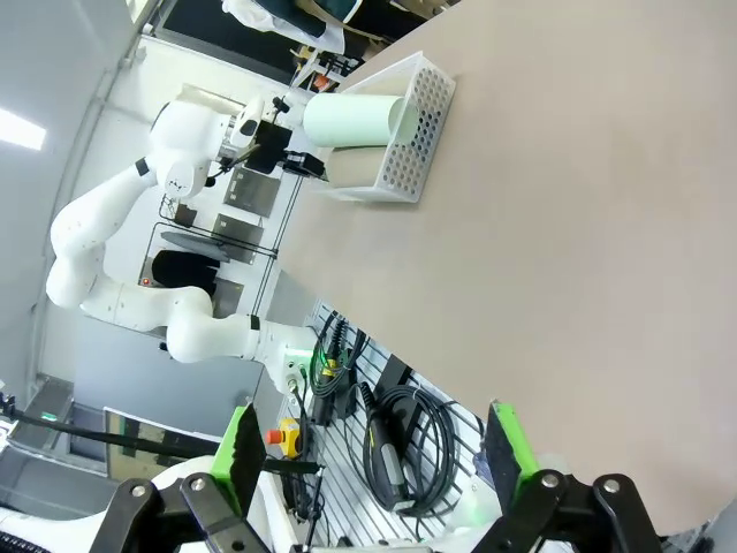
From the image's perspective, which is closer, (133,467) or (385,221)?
(385,221)

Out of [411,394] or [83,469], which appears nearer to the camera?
[411,394]

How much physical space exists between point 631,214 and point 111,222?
86.5cm

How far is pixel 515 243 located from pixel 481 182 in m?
0.104

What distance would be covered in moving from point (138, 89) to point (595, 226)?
4.572 metres

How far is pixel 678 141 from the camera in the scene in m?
0.238

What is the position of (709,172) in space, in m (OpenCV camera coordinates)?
(0.235, -0.082, 0.213)

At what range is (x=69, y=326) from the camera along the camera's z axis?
11.809 feet

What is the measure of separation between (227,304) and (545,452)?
14.349 feet

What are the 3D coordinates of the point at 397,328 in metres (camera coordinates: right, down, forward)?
(0.034, 0.048, 0.521)

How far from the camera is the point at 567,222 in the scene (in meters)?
0.328

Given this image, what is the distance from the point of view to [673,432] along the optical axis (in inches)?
7.98

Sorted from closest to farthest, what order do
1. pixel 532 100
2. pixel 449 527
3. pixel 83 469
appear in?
1. pixel 532 100
2. pixel 449 527
3. pixel 83 469

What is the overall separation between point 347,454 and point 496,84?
28.75 inches

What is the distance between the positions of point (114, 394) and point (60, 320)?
3.225 feet

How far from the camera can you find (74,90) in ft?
8.586

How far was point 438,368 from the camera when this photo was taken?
0.432 m

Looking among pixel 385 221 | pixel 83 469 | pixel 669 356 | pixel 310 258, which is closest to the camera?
pixel 669 356

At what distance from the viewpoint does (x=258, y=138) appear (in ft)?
2.164

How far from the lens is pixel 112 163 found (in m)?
3.561

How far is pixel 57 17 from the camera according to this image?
180.2 cm

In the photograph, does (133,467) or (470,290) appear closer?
(470,290)

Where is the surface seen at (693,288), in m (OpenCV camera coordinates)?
(0.210, -0.001, 0.214)
